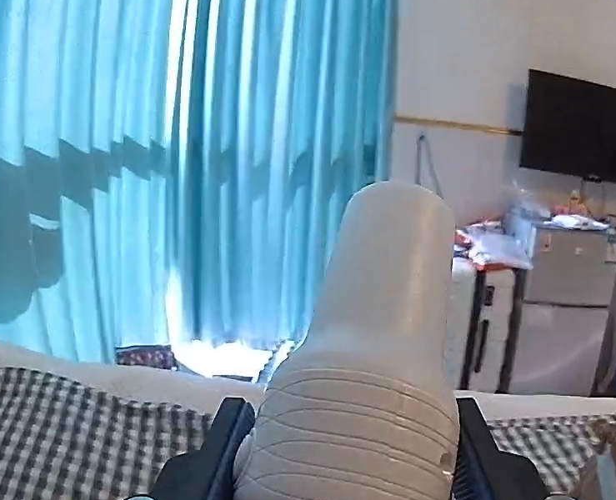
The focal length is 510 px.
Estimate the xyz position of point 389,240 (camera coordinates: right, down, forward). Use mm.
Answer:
(19, -2, 121)

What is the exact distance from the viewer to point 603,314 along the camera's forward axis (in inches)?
70.82

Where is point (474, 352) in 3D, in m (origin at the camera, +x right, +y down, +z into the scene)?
(0.620, 0.381, 1.822)

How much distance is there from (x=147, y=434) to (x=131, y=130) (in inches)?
58.83

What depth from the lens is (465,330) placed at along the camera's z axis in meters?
1.820

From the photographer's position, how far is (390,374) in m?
0.092

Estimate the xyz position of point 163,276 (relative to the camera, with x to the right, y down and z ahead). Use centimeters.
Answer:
(-64.1, 11.1, 222.5)

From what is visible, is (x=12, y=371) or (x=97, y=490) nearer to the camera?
(x=97, y=490)

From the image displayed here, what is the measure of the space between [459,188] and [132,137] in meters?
1.342

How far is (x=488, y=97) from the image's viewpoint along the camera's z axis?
6.694ft

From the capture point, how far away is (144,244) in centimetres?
201.1

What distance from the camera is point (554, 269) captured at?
1770mm

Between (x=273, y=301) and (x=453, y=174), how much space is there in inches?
38.77

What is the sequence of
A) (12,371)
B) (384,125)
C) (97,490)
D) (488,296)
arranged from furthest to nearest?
1. (384,125)
2. (488,296)
3. (12,371)
4. (97,490)

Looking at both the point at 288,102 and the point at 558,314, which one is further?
the point at 288,102

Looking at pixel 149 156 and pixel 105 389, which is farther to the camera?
pixel 149 156

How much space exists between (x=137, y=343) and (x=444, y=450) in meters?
2.117

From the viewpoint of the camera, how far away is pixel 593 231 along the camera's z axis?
5.727ft

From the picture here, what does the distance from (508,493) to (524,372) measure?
200.9 cm

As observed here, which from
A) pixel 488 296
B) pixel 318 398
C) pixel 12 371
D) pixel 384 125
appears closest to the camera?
pixel 318 398

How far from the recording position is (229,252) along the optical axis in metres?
2.341

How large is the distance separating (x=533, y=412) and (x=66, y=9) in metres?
1.360

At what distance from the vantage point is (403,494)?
3.07 inches
